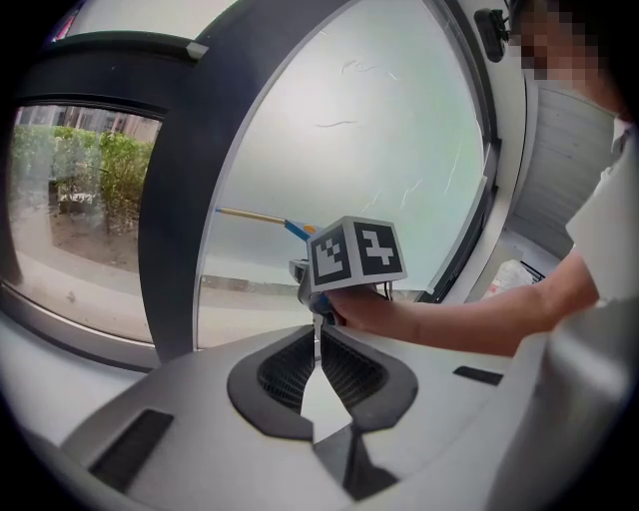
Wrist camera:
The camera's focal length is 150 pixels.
Q: Where along the depth axis is the point at x=195, y=250, counting from the camera? Reply in plain English.
A: I'd estimate 7.5 inches.
Q: closer to camera: the point at x=408, y=159 or the point at x=379, y=274? Reply in plain English.
A: The point at x=379, y=274 is closer.
Q: Give the depth of the point at x=442, y=193 relative to the camera. Reply in plain English.
A: Maybe 23.1 inches.
Q: Tell me the distance from the camera to the point at x=426, y=282. Reply in plain English.
A: About 44.3 inches.
Q: Along the viewing direction, how far away is the point at x=447, y=269? Reply in plain English.
A: The depth is 43.7 inches.
